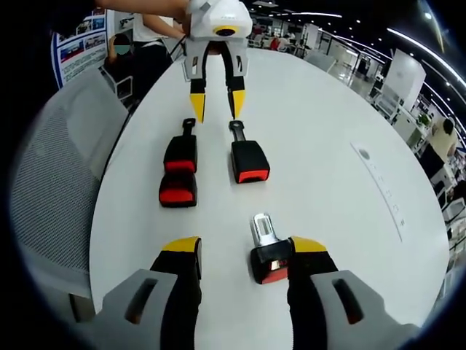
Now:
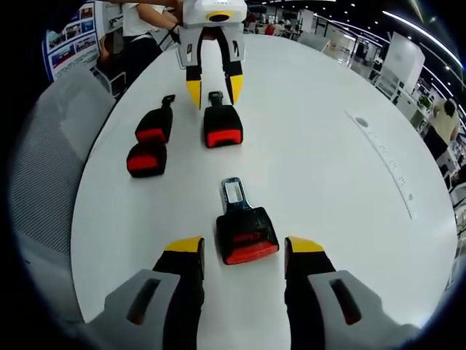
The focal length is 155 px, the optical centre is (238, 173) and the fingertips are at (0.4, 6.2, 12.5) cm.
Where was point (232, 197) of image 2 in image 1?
[263, 230]
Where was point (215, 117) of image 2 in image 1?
[244, 154]
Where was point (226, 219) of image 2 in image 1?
[260, 250]
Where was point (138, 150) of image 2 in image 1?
[171, 183]
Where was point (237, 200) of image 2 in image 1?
[267, 233]
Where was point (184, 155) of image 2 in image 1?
[214, 188]
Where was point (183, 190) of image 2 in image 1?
[216, 223]
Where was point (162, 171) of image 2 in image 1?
[195, 204]
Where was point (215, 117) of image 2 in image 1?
[244, 153]
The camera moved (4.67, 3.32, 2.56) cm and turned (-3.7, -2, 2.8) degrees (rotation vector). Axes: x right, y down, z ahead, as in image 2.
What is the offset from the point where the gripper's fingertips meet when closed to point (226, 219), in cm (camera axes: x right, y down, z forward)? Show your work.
Same point in image 1: (260, 250)
Lens distortion: too large to triangulate
Depth ≈ 13.4 cm
Right of the camera = (x - centre x) × depth / focal length = (226 - 238) × 13.4 / 155 = -1.0 cm
Down from the camera = (y - centre y) × depth / focal length = (219 - 173) × 13.4 / 155 = 4.0 cm
From the fingertips = (right, down, depth) - fingertips = (-1.0, 4.0, 13.4) - (0.4, 6.2, 12.5) = (-1.4, -2.2, 0.9) cm
If I closed now, would that point be between the fingertips? no
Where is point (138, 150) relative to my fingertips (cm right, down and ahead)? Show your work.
Same point in image 1: (171, 183)
Lens distortion: too large to triangulate
Depth ≈ 16.6 cm
Right of the camera ≈ -12.6 cm
Down from the camera ≈ -3.0 cm
From the fingertips = (right, down, depth) - fingertips = (-12.6, -3.0, 16.6) - (0.4, 6.2, 12.5) = (-13.0, -9.2, 4.1) cm
If I closed now, would that point be between the fingertips? no
